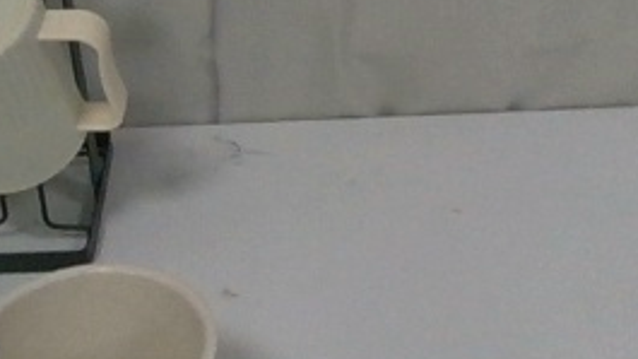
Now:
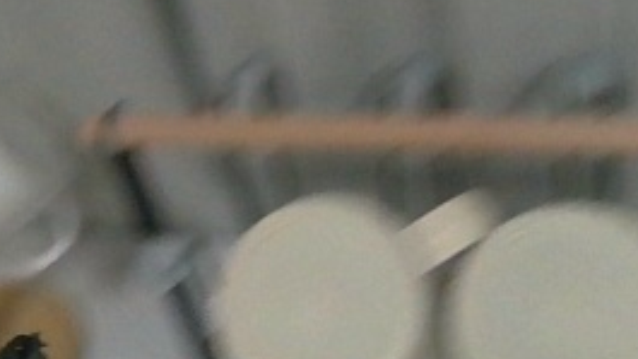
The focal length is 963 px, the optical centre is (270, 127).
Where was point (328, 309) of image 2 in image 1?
out of view
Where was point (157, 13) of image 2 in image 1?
out of view
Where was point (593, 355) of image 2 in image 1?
out of view
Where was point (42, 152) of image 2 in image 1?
out of view
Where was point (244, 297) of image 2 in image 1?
out of view
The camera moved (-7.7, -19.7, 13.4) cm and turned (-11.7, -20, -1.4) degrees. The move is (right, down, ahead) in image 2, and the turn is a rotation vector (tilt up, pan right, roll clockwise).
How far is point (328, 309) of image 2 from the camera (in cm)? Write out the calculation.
Match in image 1: out of view, so can't triangulate
Depth ≈ 30.9 cm
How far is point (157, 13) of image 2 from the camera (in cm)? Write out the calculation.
Match in image 1: out of view, so can't triangulate
Depth ≈ 42.4 cm
